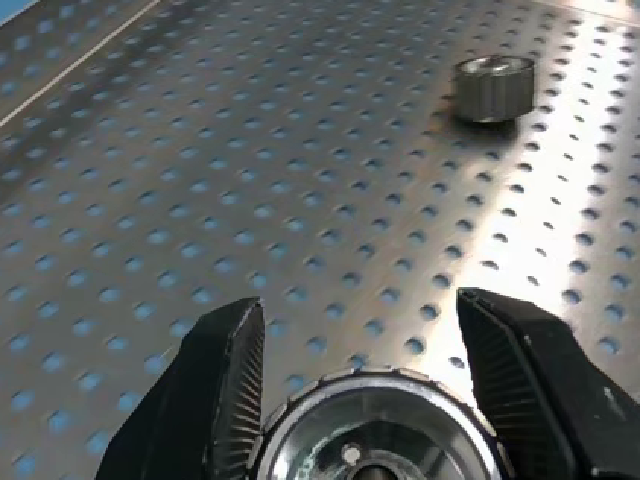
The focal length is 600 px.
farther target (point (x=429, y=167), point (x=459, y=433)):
point (x=429, y=167)
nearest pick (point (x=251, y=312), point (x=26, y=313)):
point (x=251, y=312)
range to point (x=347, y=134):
10.9 in
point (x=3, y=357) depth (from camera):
7.9 in
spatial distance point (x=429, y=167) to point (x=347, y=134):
1.6 in
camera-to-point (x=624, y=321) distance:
8.6 in
